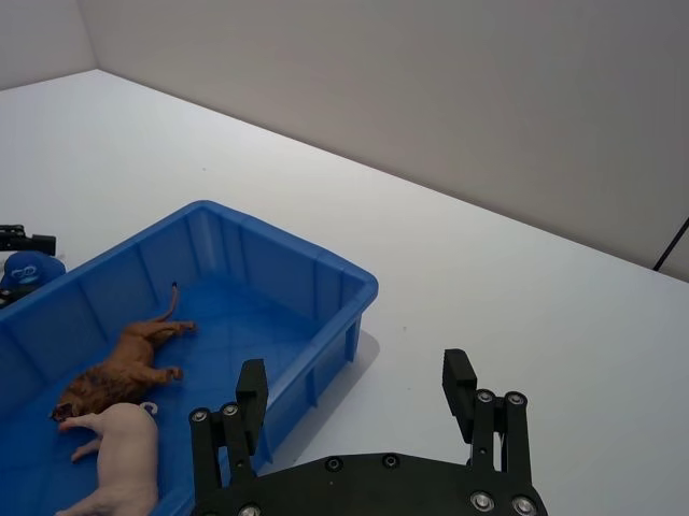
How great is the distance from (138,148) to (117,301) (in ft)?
1.115

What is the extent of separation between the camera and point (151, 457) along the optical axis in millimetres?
235

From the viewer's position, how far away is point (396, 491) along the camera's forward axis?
102 mm

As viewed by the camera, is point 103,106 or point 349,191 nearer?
point 349,191

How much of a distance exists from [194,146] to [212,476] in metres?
0.545

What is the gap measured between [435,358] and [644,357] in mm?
173

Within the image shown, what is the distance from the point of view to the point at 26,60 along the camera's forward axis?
0.717 m

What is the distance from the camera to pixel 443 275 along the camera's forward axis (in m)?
0.407

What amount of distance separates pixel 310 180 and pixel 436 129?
164mm

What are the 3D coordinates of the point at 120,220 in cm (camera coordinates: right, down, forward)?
(-23.8, -4.0, 45.1)

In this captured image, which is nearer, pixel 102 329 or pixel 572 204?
pixel 102 329

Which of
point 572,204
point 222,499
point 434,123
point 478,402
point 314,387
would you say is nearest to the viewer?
point 222,499

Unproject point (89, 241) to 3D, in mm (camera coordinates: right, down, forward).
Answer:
(-253, -17, 422)

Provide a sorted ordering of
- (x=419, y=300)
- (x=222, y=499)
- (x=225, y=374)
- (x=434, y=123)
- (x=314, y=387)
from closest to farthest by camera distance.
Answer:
1. (x=222, y=499)
2. (x=314, y=387)
3. (x=225, y=374)
4. (x=419, y=300)
5. (x=434, y=123)

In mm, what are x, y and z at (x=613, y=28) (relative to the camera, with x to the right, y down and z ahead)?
(230, -196, 357)

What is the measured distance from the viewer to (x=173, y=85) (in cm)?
72.1

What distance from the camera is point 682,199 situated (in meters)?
0.392

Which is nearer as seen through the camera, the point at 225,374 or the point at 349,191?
the point at 225,374

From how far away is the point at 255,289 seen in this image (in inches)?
14.56

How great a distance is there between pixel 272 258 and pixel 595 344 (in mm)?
276

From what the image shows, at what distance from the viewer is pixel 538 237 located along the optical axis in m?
0.464

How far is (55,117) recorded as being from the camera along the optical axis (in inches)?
25.21

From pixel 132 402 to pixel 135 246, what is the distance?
110mm
